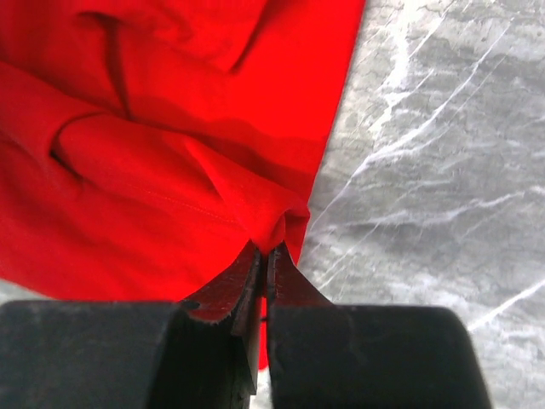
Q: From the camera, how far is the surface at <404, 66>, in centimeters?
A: around 14.1 centimeters
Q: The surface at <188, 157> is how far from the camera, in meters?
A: around 0.161 meters
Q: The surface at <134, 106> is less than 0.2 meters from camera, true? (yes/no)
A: yes
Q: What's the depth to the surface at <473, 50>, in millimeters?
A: around 134 millimeters
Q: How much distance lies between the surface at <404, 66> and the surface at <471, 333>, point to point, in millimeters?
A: around 148 millimeters
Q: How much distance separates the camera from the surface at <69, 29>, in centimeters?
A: around 15.6 centimeters
